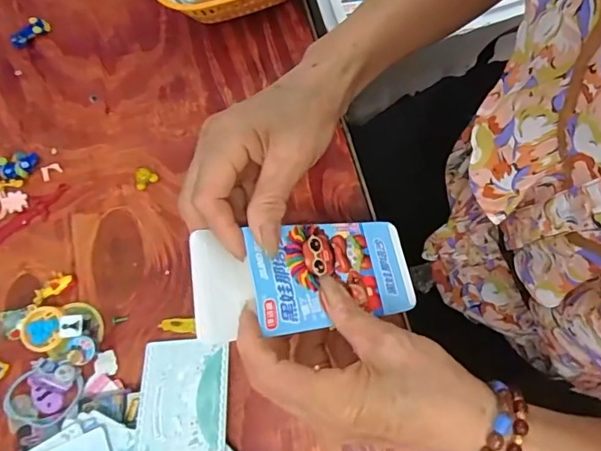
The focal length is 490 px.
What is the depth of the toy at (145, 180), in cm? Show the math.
Endpoints: (134, 178), (159, 178)
Actual size: about 2.2 cm
Apparent size = 159 - 134 = 25 px
Depth = focal length * actual size / apparent size = 490 * 2.2 / 25 = 43.1 cm
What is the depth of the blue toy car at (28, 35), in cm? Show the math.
Endpoints: (11, 43), (46, 21)
Actual size: about 3.8 cm
Apparent size = sqrt((46 - 11)^2 + (43 - 21)^2) = 41 px
Depth = focal length * actual size / apparent size = 490 * 3.8 / 41 = 45.4 cm
